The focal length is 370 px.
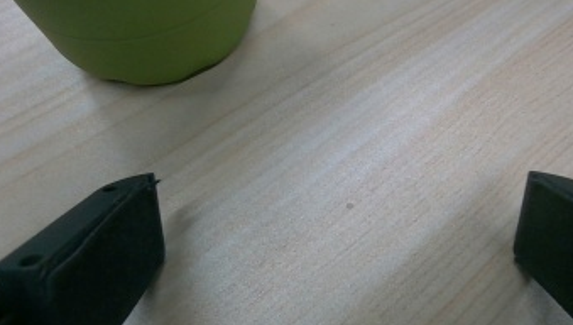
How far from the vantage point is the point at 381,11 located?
0.136 metres

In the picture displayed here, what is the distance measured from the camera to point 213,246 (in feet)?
0.327

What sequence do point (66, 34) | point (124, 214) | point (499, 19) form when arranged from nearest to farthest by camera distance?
point (124, 214), point (66, 34), point (499, 19)

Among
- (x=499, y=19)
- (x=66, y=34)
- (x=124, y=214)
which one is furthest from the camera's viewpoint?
(x=499, y=19)

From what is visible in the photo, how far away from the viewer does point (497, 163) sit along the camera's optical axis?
106mm

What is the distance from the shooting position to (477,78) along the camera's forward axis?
0.120 m

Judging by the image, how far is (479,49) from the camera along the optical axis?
126 millimetres

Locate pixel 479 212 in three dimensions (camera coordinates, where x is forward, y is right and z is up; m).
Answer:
(0.100, 0.054, -0.014)

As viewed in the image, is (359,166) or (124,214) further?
(359,166)

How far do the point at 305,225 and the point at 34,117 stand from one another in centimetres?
9.3

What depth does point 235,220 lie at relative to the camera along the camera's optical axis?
10.2 cm

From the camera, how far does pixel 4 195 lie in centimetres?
10.9

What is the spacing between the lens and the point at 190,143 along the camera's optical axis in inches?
4.50

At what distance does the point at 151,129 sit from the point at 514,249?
0.362 feet

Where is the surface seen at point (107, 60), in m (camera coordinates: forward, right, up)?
(0.110, -0.052, 0.030)

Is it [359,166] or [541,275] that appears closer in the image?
[541,275]

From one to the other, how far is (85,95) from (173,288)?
72 millimetres

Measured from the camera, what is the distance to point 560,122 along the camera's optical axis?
111 millimetres

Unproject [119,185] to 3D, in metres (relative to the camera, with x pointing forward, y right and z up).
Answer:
(0.077, -0.034, -0.005)

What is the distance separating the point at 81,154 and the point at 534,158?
137 millimetres

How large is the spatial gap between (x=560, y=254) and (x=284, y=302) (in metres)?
0.061

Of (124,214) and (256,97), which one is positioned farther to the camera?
(256,97)
